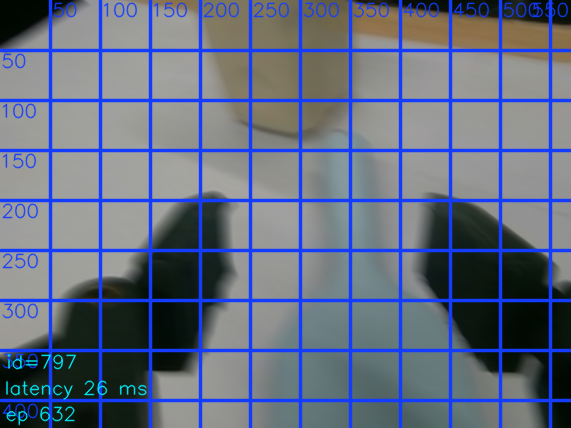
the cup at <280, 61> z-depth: 8.9 inches
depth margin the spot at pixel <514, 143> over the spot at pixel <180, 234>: 6.4 inches
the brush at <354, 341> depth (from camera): 5.7 inches
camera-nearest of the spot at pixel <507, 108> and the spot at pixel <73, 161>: the spot at pixel <507, 108>
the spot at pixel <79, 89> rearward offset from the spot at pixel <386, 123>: 4.0 inches
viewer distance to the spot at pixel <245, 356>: 7.4 inches
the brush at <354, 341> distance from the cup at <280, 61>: 6.3 inches
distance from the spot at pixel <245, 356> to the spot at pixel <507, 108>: 9.3 inches
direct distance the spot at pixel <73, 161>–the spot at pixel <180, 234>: 10.6 inches
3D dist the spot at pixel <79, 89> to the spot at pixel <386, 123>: 11.5 inches
